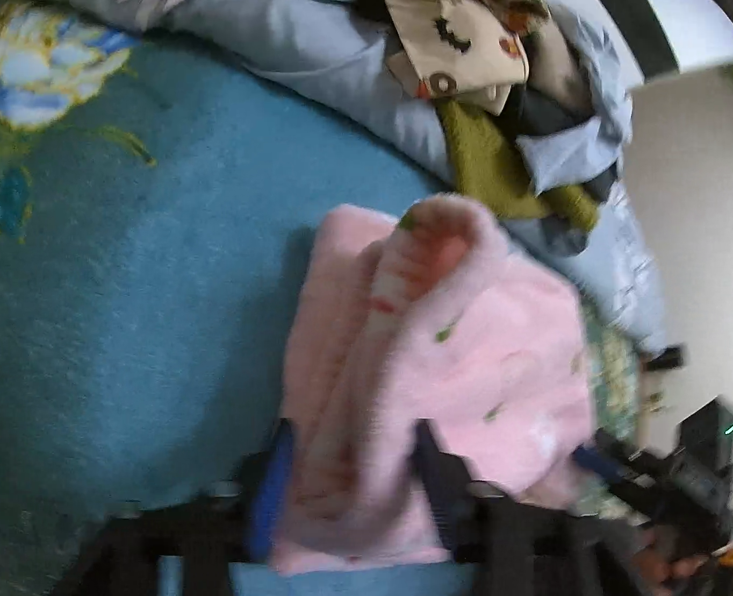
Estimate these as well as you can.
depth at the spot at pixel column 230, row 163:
7.2 in
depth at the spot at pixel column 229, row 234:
6.8 in
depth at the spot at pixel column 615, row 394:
22.1 in
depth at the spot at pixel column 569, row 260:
15.1 in
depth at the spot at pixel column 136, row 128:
5.9 in
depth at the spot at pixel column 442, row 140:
10.3 in
